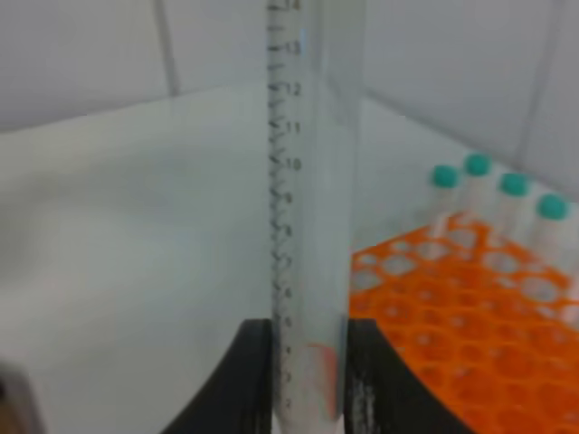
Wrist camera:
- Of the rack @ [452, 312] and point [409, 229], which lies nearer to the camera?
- The rack @ [452, 312], I think.
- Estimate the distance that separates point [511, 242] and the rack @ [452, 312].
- Around 3.7 inches.
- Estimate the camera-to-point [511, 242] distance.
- 17.8 inches or so.
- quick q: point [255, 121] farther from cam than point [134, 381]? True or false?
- True
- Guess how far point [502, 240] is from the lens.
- About 17.9 inches from the camera.
